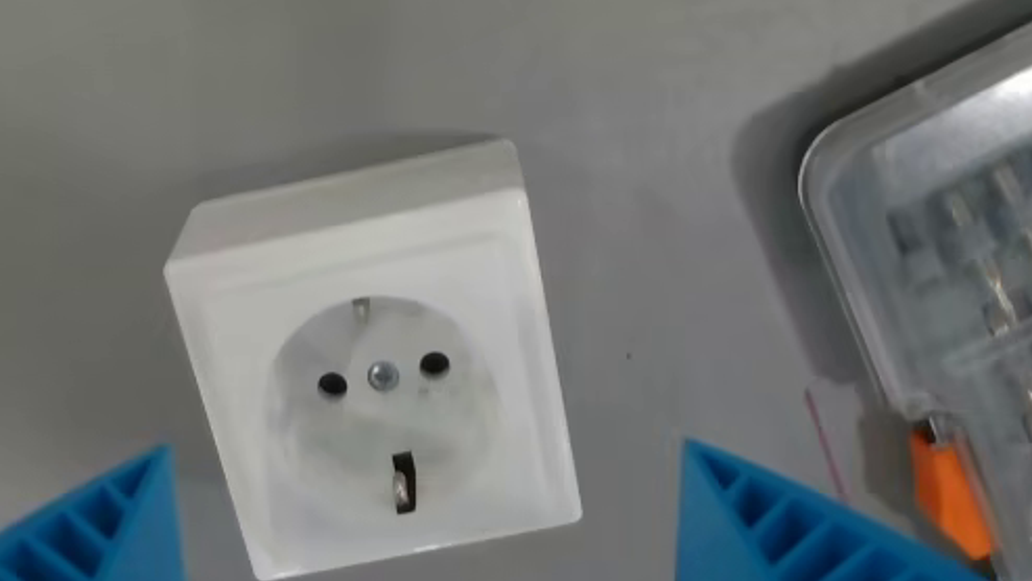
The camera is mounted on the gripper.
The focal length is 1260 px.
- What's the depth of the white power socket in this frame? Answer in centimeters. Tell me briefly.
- 22.6 cm from the camera.
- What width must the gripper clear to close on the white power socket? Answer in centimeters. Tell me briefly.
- Roughly 5.9 cm.
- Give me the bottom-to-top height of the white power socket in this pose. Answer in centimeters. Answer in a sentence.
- I'd say 5.0 cm.
